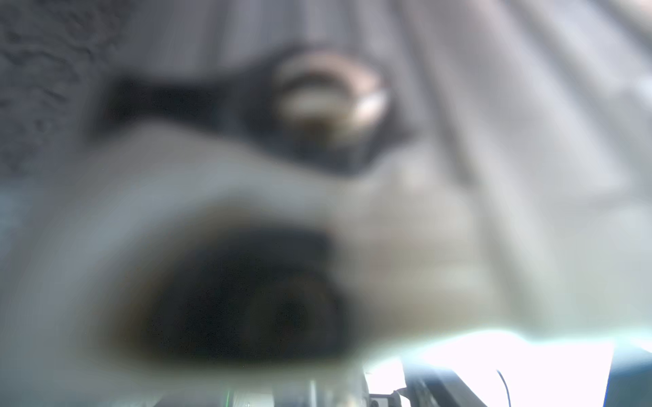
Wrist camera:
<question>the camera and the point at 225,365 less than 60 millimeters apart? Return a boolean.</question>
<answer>False</answer>
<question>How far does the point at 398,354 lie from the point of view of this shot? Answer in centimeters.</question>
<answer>About 8.0 centimeters</answer>
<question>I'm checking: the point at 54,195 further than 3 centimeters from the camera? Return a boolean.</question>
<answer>True</answer>
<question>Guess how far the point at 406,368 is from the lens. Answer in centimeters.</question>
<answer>About 7.9 centimeters</answer>
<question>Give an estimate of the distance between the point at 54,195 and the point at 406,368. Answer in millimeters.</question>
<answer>About 106 millimeters</answer>
